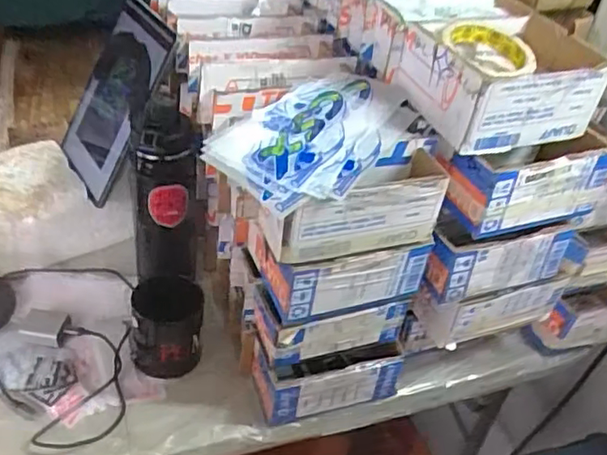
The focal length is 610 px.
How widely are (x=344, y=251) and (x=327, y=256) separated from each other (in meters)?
0.016

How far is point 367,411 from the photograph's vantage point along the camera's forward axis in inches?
28.62

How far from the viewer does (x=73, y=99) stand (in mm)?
1214

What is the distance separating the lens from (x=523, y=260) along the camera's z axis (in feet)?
2.098

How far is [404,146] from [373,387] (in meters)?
0.296

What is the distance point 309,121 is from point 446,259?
0.635ft

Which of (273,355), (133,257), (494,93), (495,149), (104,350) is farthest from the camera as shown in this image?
(133,257)

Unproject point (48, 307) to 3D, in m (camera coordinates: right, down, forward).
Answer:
(-0.332, 0.104, 0.792)

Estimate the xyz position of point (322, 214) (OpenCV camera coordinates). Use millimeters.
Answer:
(15, -10, 499)

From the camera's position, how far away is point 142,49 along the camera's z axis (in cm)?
83.2

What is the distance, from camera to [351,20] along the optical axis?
68.6 centimetres

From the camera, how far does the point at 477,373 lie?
2.538ft

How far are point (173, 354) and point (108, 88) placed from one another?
38.5 centimetres

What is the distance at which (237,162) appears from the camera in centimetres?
49.0

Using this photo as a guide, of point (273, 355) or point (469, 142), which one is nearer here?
point (469, 142)

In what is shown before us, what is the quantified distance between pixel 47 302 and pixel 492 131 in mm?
594

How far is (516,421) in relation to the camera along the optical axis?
3.440 feet

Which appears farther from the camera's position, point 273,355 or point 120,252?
point 120,252

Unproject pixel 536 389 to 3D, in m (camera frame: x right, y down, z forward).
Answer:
(0.396, 0.276, 1.032)

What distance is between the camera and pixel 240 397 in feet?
2.325

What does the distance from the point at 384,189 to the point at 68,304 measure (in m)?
0.493

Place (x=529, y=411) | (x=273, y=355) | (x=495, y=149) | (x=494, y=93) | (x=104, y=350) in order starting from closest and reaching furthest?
(x=494, y=93), (x=495, y=149), (x=273, y=355), (x=104, y=350), (x=529, y=411)

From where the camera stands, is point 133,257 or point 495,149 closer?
point 495,149
